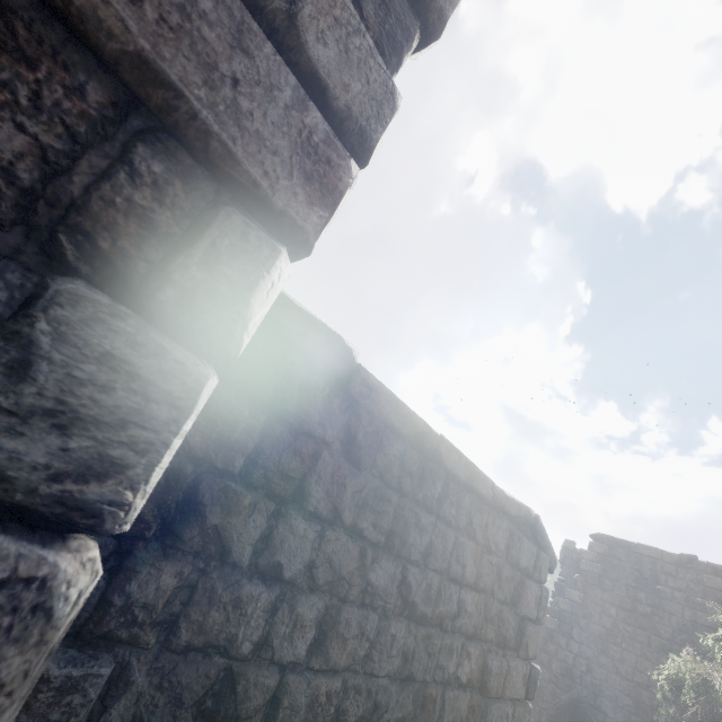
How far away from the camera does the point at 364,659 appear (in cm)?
263

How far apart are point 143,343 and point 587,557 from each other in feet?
62.1

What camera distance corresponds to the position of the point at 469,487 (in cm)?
370

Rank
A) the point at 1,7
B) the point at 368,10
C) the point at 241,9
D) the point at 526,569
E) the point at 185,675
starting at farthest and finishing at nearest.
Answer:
the point at 526,569 > the point at 185,675 > the point at 368,10 > the point at 241,9 > the point at 1,7

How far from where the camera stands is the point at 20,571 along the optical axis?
565 mm

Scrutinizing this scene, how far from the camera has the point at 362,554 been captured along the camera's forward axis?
266cm

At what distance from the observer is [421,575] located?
3.12 m

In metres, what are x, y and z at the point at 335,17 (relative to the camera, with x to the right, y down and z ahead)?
(-0.07, -1.01, 1.06)

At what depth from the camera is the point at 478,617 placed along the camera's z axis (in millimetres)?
3752

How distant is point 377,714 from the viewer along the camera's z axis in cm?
266

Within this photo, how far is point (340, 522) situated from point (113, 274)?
7.40 ft

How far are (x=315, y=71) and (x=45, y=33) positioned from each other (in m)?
0.61

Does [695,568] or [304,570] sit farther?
[695,568]

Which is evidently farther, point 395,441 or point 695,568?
point 695,568

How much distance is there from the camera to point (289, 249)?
991mm

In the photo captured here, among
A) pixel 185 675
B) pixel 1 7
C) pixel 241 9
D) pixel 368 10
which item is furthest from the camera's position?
pixel 185 675

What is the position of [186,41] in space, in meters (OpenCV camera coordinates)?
(-0.37, -0.68, 0.77)

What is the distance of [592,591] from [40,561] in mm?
18807

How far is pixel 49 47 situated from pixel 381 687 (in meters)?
3.76

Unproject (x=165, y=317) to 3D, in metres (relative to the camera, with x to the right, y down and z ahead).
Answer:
(-0.41, -0.09, 0.75)

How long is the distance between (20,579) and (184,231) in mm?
688

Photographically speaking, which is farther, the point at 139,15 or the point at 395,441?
the point at 395,441

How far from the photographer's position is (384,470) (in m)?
2.85
